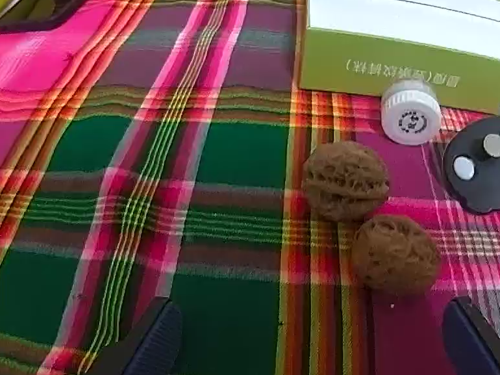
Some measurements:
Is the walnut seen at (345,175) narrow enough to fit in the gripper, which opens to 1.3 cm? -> Nope
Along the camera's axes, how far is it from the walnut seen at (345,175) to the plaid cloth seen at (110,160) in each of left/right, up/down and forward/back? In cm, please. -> Left: 9.9 cm / up: 0.8 cm / forward: 2.3 cm
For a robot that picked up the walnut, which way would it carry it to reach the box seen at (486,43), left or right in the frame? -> Right
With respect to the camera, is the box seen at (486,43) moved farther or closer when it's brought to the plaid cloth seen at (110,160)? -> Closer
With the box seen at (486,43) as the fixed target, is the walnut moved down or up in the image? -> Up
